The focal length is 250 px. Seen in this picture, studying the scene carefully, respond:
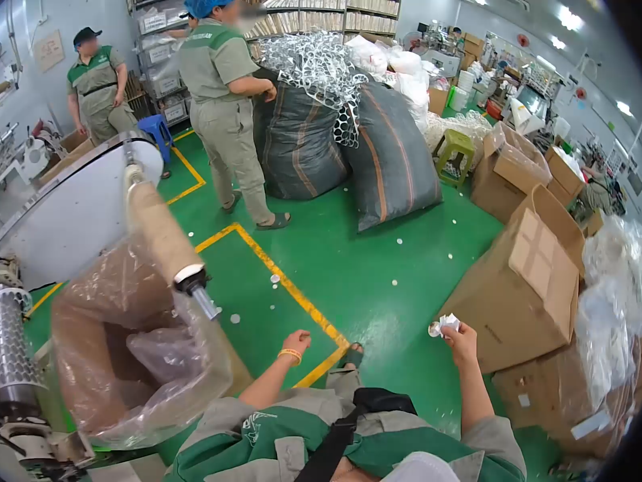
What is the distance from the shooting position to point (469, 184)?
7.507ft

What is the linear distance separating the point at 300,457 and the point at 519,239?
123.3 centimetres

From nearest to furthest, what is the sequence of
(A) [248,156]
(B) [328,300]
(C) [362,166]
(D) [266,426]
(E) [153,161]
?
(D) [266,426]
(E) [153,161]
(A) [248,156]
(B) [328,300]
(C) [362,166]

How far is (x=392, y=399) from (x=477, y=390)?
17.9 cm

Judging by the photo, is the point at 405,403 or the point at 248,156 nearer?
the point at 405,403

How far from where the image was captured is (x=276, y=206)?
174.8cm

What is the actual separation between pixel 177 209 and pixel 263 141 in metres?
0.88

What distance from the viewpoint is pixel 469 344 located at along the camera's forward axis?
41.2 centimetres

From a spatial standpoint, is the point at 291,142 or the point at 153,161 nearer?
the point at 153,161

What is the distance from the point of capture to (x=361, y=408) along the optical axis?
12.42 inches

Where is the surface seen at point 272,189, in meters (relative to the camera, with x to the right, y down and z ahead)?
(-0.356, -0.383, 1.774)

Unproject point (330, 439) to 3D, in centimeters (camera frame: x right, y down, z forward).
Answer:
(1.5, 20.4, 19.5)

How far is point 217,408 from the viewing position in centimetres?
30.2

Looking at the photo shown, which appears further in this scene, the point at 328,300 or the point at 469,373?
the point at 328,300

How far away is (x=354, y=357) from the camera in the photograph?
1.17m

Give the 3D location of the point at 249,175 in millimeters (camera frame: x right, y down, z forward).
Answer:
(-372, -347, 1243)

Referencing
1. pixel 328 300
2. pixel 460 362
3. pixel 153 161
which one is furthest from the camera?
pixel 328 300

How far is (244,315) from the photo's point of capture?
4.303 feet

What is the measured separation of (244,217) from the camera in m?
1.73

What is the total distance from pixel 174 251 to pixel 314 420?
1.338 feet

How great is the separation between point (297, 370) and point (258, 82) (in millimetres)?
1413

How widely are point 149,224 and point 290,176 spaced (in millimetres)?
1220

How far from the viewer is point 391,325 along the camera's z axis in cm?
137.3
